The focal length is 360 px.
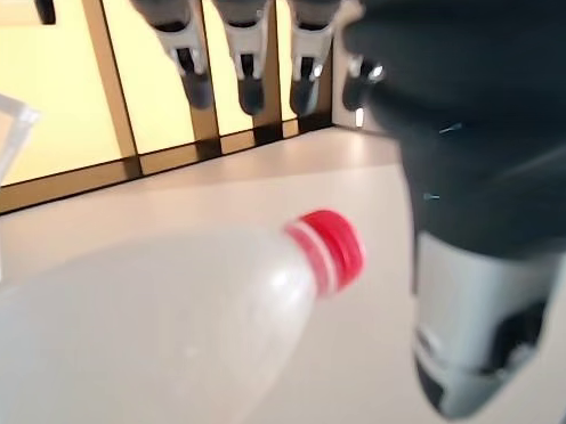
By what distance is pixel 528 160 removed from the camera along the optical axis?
0.191 feet

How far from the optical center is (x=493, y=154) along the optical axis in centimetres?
6.0

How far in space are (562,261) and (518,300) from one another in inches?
0.45

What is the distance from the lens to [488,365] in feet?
0.270

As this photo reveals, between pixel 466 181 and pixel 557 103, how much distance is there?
1.8cm

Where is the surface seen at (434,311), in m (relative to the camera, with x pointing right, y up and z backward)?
(0.036, -0.024, -0.085)

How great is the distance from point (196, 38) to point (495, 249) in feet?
0.415

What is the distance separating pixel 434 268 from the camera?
8.0cm

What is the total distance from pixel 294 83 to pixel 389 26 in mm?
131

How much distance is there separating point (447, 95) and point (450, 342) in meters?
0.058

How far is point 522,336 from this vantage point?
78 mm

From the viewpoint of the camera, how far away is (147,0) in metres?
0.087

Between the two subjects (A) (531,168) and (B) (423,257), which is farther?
(B) (423,257)

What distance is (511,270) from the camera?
7.1 centimetres

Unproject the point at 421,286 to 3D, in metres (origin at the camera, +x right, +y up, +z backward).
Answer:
(0.034, -0.018, -0.087)

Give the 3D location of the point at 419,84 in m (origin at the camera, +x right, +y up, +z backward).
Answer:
(0.024, 0.022, -0.062)

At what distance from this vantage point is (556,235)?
6.6 cm

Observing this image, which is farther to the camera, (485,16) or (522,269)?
(522,269)

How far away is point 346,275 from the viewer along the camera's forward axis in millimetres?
157

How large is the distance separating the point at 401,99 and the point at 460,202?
0.023 m

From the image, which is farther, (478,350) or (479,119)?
(478,350)
